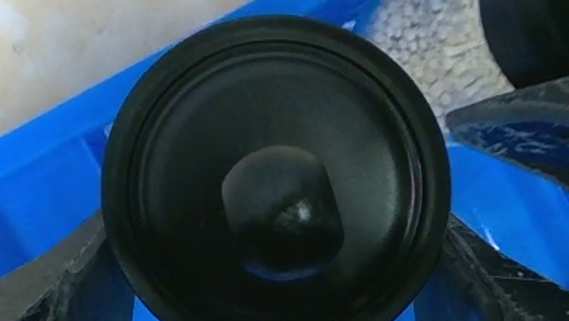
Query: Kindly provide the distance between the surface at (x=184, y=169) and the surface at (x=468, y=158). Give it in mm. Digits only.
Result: 203
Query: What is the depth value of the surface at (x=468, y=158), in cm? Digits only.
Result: 28.9
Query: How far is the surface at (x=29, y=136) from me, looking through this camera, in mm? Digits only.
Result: 193
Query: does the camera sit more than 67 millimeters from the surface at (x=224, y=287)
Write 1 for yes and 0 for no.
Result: 1
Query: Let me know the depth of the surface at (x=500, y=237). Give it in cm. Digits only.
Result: 29.2
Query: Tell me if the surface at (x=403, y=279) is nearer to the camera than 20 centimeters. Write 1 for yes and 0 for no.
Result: 1
